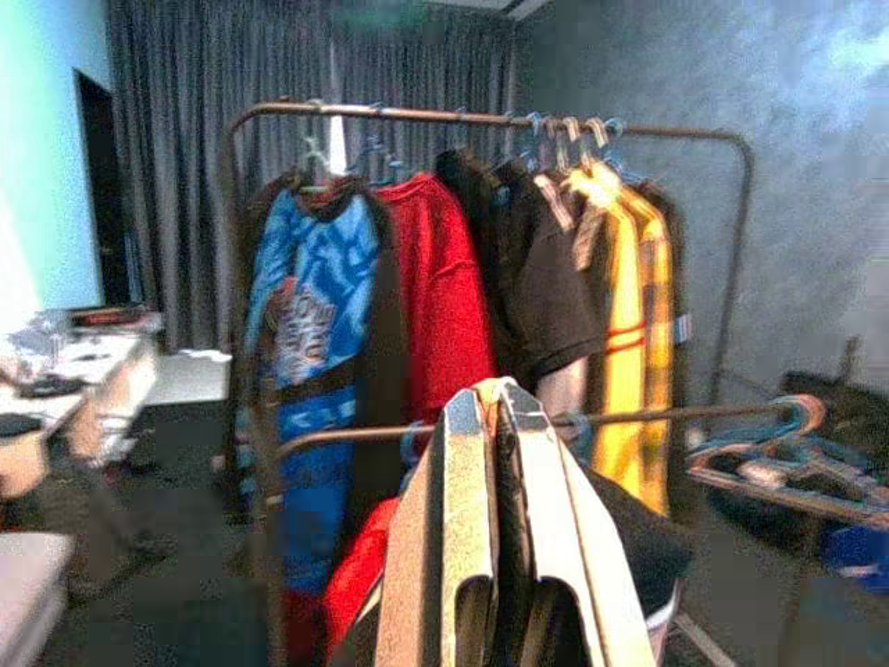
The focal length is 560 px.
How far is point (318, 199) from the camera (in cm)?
82.1
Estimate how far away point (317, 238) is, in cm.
80.1
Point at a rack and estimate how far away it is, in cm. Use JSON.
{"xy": [232, 207], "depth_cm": 84.8}
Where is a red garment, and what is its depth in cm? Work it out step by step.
Location: (442, 295)
Opposite edges: (403, 301), (483, 289)
Apparent size = sqrt((483 - 403)^2 + (301 - 289)^2) = 81 px
Real size: about 11.6 cm
Depth = focal length * real size / apparent size = 560 * 11.6 / 81 = 80.2 cm
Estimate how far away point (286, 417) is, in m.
0.800
